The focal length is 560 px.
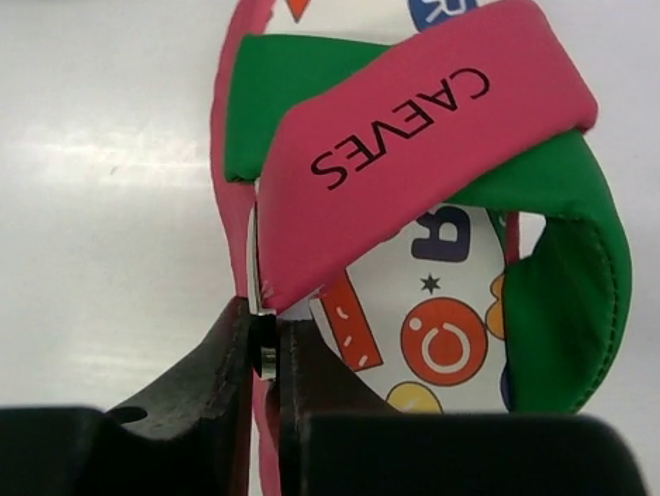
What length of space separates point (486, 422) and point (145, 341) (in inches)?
9.05

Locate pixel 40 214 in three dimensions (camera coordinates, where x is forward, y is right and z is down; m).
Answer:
(0.242, -0.131, -0.015)

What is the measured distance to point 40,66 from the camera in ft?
0.781

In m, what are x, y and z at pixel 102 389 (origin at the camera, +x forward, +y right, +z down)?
(0.245, -0.103, 0.064)

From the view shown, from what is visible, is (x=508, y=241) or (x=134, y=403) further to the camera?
(x=508, y=241)

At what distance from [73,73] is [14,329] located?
119 mm

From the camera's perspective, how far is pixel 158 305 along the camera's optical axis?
0.242m

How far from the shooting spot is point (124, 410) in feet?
0.243

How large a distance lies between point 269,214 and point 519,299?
0.081 m

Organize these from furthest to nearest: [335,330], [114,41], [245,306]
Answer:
[114,41] > [335,330] > [245,306]

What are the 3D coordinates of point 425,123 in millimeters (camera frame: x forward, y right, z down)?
(137, 23, -30)

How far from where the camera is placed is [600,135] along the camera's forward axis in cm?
23.0

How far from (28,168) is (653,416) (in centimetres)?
28.7

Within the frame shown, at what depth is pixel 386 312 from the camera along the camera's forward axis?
169mm

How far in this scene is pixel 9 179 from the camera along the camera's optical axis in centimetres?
24.2

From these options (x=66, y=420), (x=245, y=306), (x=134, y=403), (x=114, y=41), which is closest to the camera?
(x=66, y=420)

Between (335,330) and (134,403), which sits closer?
(134,403)

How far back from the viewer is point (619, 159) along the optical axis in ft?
0.756

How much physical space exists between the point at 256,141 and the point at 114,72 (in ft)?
0.400

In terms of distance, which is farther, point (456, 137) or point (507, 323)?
point (507, 323)

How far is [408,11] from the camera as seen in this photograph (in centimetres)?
17.3

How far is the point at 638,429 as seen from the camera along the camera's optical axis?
23.6cm
